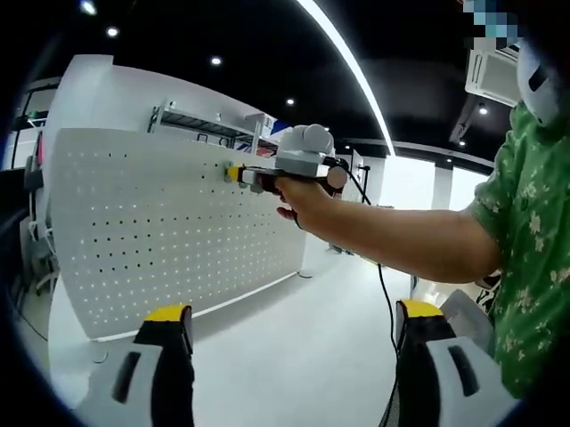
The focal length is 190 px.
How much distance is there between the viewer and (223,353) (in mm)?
266

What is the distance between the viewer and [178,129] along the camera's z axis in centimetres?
213.8

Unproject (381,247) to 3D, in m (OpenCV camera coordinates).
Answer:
(0.108, 0.035, 0.205)

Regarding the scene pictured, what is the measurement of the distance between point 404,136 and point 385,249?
527.7 centimetres

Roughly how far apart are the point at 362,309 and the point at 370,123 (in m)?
4.626

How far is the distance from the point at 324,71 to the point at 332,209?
3075 millimetres

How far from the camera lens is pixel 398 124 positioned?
11.465 feet

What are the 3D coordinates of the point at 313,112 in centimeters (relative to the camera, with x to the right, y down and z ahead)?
(53.2, -248.7, 391.1)

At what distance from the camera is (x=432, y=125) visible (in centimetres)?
291.0

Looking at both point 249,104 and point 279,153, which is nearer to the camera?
point 279,153

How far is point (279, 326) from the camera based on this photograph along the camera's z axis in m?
0.382

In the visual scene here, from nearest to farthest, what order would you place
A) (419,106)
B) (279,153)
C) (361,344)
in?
(279,153), (361,344), (419,106)

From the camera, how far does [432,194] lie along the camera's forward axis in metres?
4.416

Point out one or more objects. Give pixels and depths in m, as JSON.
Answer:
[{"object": "white table", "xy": [294, 356], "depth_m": 0.293}]

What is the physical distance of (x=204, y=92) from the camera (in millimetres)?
2258

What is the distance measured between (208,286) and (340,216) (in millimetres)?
323

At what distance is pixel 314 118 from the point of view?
14.005ft

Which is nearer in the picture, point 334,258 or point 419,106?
point 334,258
